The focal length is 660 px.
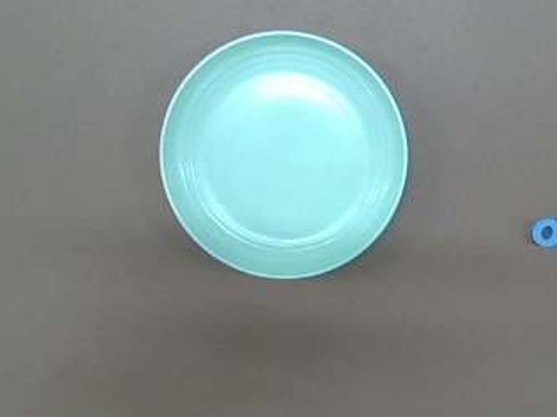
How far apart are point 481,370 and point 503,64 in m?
0.26

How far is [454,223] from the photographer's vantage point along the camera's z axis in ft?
1.79

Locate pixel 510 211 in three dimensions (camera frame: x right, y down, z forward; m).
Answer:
(0.197, 0.003, 0.543)

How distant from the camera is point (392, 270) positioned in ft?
1.83

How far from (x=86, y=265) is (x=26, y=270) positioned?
0.05 m

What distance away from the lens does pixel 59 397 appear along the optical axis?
1.941ft

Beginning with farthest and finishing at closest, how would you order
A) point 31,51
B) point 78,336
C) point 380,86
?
1. point 78,336
2. point 31,51
3. point 380,86

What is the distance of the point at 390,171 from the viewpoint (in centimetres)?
52.6

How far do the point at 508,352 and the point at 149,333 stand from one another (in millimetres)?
314

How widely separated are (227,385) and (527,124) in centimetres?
34.2

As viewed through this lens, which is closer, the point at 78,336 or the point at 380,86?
the point at 380,86

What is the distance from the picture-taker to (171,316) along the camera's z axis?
574 millimetres

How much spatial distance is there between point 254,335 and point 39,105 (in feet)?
0.86

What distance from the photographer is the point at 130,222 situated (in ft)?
1.85

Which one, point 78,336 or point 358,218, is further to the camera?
point 78,336

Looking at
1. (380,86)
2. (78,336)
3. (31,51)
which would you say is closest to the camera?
(380,86)

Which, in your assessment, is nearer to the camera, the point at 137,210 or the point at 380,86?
the point at 380,86

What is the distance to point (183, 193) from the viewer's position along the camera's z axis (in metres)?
0.54

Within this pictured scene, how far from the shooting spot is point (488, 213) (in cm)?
54.4

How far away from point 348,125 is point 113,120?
0.19m

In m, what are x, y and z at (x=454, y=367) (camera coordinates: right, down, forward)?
(0.155, 0.139, 0.567)

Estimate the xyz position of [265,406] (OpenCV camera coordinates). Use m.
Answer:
(-0.010, 0.174, 0.582)

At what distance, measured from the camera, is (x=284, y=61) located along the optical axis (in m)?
0.52
